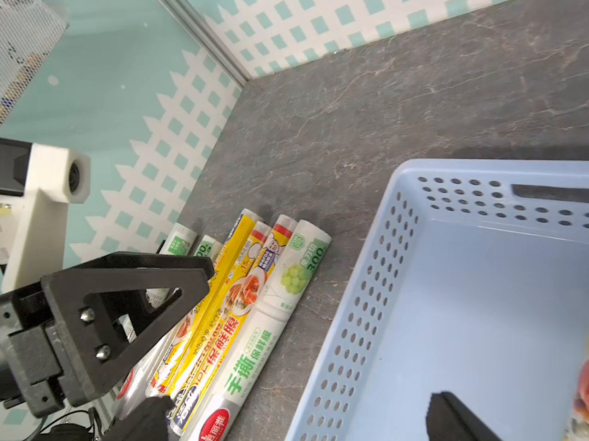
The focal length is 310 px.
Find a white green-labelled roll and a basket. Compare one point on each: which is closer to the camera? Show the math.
White green-labelled roll: at (211, 421), depth ≈ 36.7 cm
Basket: at (469, 303), depth ≈ 28.9 cm
Compare the depths: 28.9 < 36.7
Closer to the camera: basket
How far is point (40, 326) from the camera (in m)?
0.156
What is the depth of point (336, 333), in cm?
26.9
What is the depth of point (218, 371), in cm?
39.2
